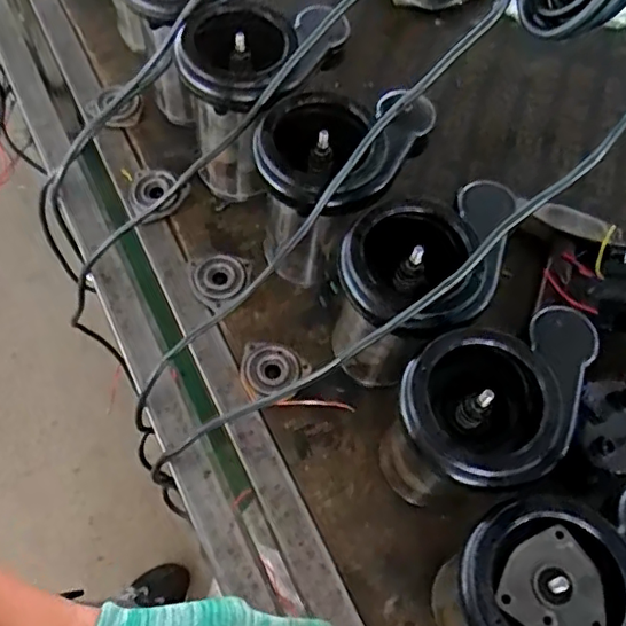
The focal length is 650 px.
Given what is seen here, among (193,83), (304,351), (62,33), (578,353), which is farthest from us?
(62,33)

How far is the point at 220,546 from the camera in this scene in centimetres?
57.9

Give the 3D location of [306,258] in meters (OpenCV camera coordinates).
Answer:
(-0.007, -0.057, 0.677)

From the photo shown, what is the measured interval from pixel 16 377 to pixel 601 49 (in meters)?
1.286

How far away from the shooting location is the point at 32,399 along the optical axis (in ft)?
4.684

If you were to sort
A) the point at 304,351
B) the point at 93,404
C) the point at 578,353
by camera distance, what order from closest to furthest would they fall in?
the point at 578,353
the point at 304,351
the point at 93,404

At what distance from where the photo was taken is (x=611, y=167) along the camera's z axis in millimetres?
806

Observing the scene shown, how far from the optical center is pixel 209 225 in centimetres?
73.6

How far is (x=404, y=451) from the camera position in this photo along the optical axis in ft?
1.820

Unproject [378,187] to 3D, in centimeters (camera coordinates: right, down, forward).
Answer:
(5.7, -10.8, 56.2)

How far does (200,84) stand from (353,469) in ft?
1.273

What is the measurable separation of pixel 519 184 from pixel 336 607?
0.556 metres

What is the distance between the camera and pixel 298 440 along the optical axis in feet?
2.047

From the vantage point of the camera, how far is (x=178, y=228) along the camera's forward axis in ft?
2.378

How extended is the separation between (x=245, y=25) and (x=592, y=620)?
22.73 inches

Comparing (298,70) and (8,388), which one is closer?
(298,70)

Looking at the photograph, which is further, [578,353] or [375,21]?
[375,21]

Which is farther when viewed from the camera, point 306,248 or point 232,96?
point 306,248

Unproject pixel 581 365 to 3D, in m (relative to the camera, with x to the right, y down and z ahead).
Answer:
(0.202, 0.039, 0.491)

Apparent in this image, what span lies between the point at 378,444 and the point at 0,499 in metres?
1.145

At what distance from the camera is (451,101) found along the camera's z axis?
826 mm

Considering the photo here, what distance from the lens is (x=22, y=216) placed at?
61.90 inches

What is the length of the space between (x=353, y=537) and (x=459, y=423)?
16.4 centimetres
